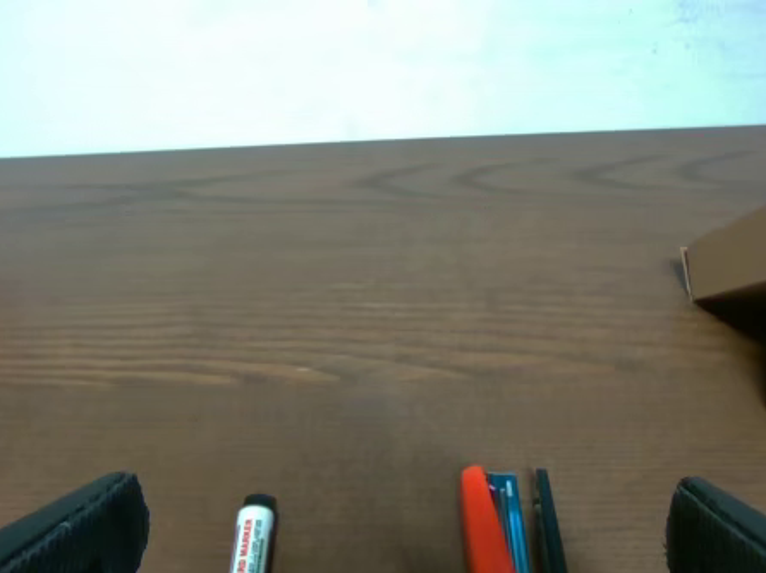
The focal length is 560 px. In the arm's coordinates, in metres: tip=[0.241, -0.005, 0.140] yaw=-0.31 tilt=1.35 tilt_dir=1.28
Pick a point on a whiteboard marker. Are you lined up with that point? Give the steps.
Whiteboard marker: at (251, 556)
Spot straight below the gripper: below the image
Offset right in the image ≈ -0.068 m
Offset up in the image ≈ 0.063 m
Image right, in the arm's axes = (cos(yaw), sin(yaw)) = (cos(-0.31), sin(-0.31)) = (0.952, -0.305)
Image up, in the arm's axes = (-sin(yaw), cos(yaw)) = (0.305, 0.952)
Move = offset right × image right + offset up × image up = -0.068 × (0.952, -0.305) + 0.063 × (0.305, 0.952) = (-0.046, 0.081) m
Goal = tip + move = (0.241, -0.005) + (-0.046, 0.081) = (0.195, 0.076) m
Distance to move = √((-0.046)² + 0.081²) = 0.093 m
Lined up (within 0.02 m)? 0.093 ≥ 0.02, so no
